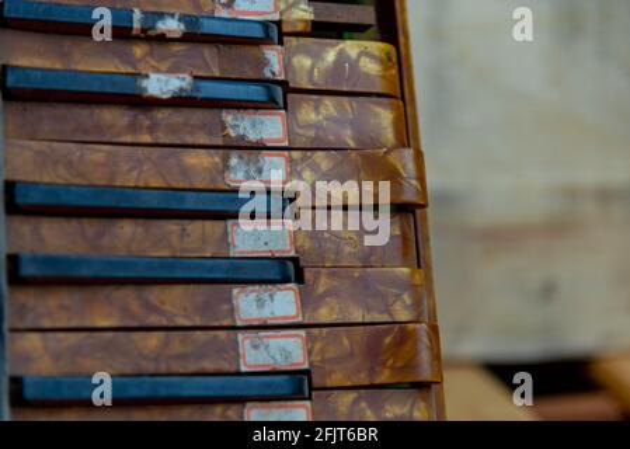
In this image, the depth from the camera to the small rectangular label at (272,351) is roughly 0.545m.
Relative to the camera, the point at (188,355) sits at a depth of 0.537m.
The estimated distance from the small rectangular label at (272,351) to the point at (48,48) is 0.124m.
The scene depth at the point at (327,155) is 0.570m.
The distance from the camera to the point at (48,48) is 0.550m.
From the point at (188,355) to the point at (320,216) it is 0.067m.
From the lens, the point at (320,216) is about 0.563m away.
